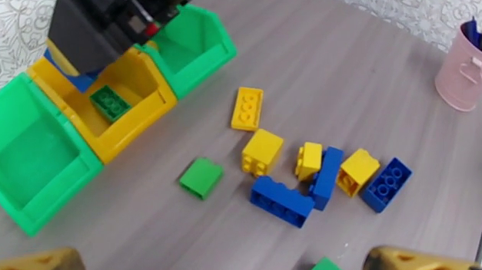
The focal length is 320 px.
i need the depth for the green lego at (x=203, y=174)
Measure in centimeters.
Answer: 34.4 centimeters.
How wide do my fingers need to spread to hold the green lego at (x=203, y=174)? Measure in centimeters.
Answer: 3.6 centimeters.
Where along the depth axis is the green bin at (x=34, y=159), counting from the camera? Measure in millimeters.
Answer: 374 millimeters.
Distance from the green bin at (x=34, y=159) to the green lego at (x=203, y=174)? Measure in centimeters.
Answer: 23.1 centimeters.
